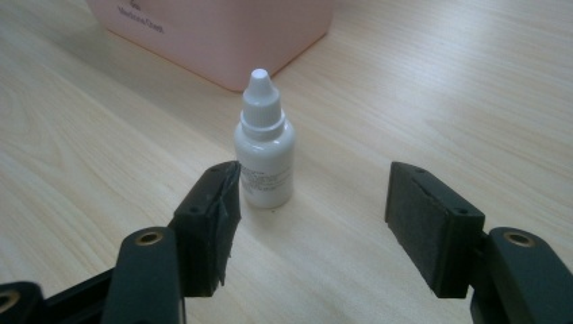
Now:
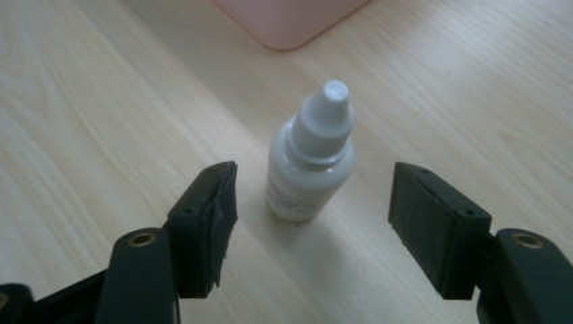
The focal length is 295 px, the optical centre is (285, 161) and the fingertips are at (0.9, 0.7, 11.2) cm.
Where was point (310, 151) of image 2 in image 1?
[258, 124]
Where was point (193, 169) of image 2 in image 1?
[184, 186]
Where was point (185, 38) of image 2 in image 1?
[167, 97]
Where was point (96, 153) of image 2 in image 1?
[103, 187]
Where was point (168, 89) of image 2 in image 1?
[158, 135]
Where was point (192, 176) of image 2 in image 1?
[185, 189]
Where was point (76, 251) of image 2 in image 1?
[91, 262]
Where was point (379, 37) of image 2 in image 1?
[317, 72]
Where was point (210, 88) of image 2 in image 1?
[190, 128]
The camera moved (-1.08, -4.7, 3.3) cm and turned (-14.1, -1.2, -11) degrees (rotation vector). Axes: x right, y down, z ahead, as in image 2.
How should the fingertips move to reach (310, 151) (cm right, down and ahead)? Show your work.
Same point in image 1: (258, 124)
Lens distortion: small
With the camera's turn undone = (258, 124) rotated by (14.1, 1.2, 11) degrees = (278, 43)
Disparity in y = 43 - 151 = -108 px
Pixels from centre = 43 - 161 = -118 px
Depth = (focal length · move down - pixels from centre · move ahead) / disparity = (295 · (-4.7) - (-118) · 3.3) / (-108) = (-1386.5 - (-389.4)) / (-108) = -997.1 / (-108) = 9.2 cm
Right of the camera = (x - centre x) · depth / focal length = (310 - 285) · 9.2 / 295 = 0.8 cm
Down from the camera = (y - centre y) · depth / focal length = (151 - 161) · 9.2 / 295 = -0.3 cm
Offset = (right, down, depth) - fingertips = (0.8, -0.3, 9.2) - (0.9, 0.7, 11.2) = (-0.1, -1.0, -2.0) cm
Would closing now pinch that exact spot? maybe
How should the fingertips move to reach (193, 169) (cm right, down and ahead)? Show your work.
Same point in image 1: (184, 186)
Lens distortion: small
With the camera's turn undone = (184, 186) rotated by (14.1, 1.2, 11) degrees = (193, 94)
Disparity in y = 94 - 169 = -75 px
Pixels from centre = 94 - 161 = -67 px
Depth = (focal length · move down - pixels from centre · move ahead) / disparity = (295 · (-4.7) - (-67) · 3.3) / (-75) = (-1386.5 - (-221.1)) / (-75) = -1165.4 / (-75) = 15.5 cm
Right of the camera = (x - centre x) · depth / focal length = (193 - 285) · 15.5 / 295 = -4.8 cm
Down from the camera = (y - centre y) · depth / focal length = (169 - 161) · 15.5 / 295 = 0.4 cm
Offset = (right, down, depth) - fingertips = (-4.8, 0.4, 15.5) - (0.9, 0.7, 11.2) = (-5.7, -0.3, 4.3) cm
Would closing now pinch that exact spot? no
